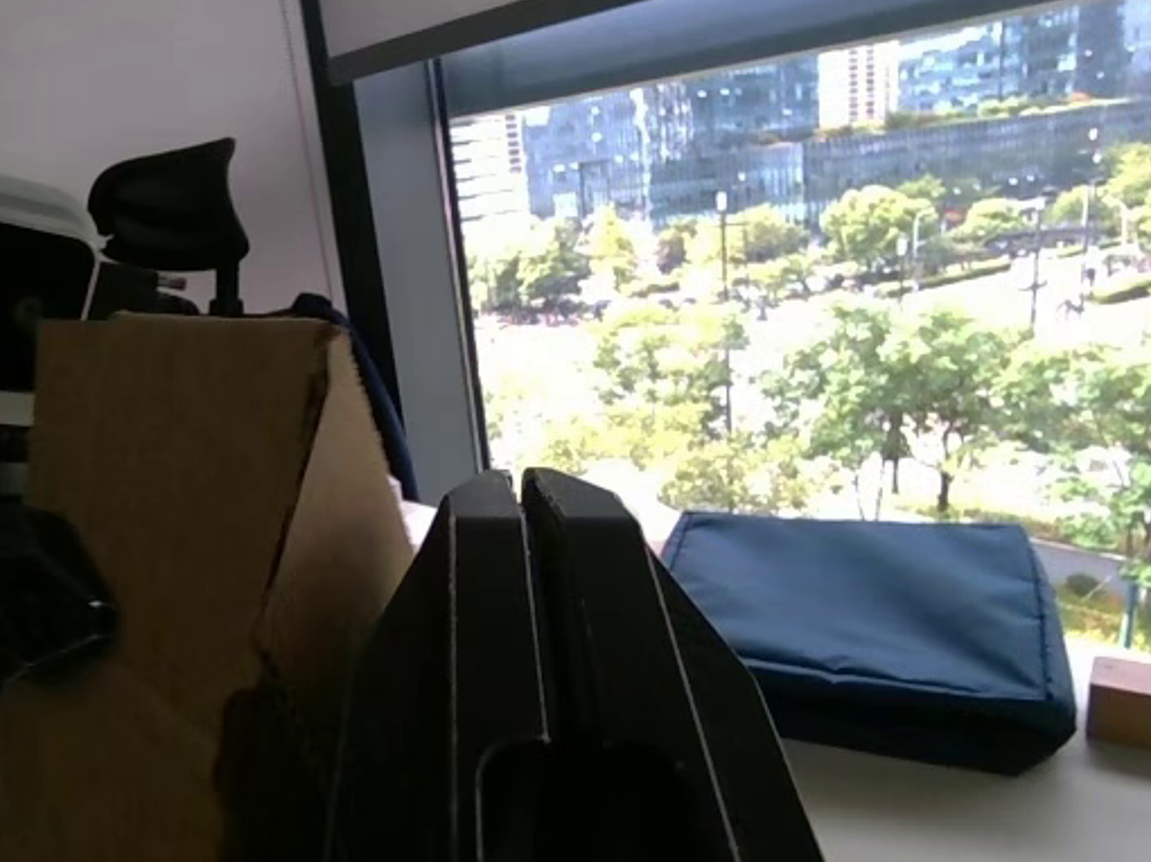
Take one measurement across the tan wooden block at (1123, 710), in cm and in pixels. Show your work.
True size: about 4.2 cm
Edge pixels: (1123, 657), (1123, 743)
Apparent size = 743 - 657 = 86 px
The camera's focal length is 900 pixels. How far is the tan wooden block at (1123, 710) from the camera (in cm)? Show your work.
Distance = focal length * true size / apparent size = 900 * 4.2 / 86 = 44.0 cm
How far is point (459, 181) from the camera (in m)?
1.156
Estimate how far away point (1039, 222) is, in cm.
88.5
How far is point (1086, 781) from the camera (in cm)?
38.7
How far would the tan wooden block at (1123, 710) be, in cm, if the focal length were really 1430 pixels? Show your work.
Distance = focal length * true size / apparent size = 1430 * 4.2 / 86 = 69.8 cm
